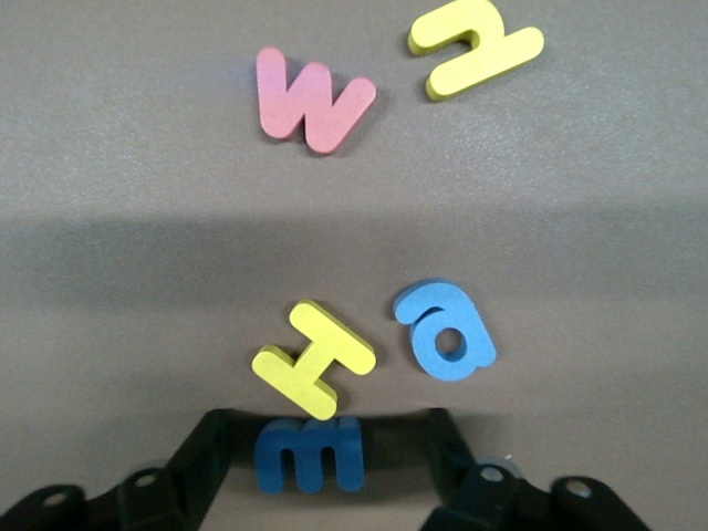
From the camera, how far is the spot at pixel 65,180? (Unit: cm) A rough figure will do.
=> 14 cm
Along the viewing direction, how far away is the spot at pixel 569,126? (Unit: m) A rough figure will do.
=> 0.13 m
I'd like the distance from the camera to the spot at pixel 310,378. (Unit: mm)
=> 139 mm
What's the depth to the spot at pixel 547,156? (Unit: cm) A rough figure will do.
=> 13 cm
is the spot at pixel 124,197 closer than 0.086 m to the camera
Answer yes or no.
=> No
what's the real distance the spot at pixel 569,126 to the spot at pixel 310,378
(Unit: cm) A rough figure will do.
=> 11 cm
